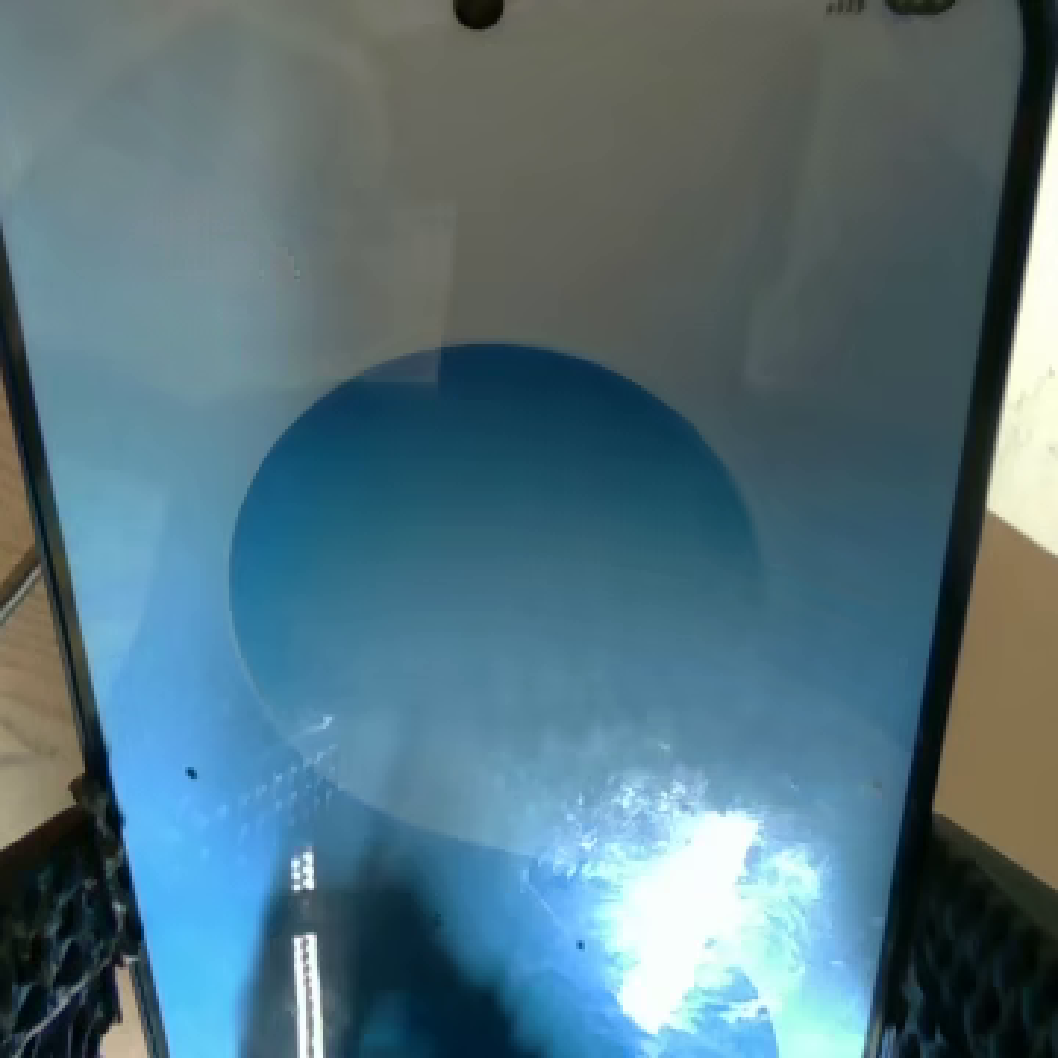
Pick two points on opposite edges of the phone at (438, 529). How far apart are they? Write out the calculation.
Real size ≈ 7.4 cm
Edges: (39, 529), (977, 529)
Apparent size = 977 - 39 = 938 px
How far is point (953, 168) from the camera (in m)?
0.063
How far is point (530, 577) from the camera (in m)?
0.076
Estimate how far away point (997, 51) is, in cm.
6.0
